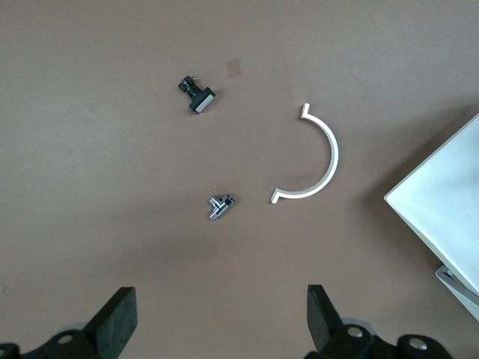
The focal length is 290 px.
Compute the displacement from the fingertips to the white curved strip in the end-effector frame.
Answer: right 83mm / up 9mm / forward 391mm
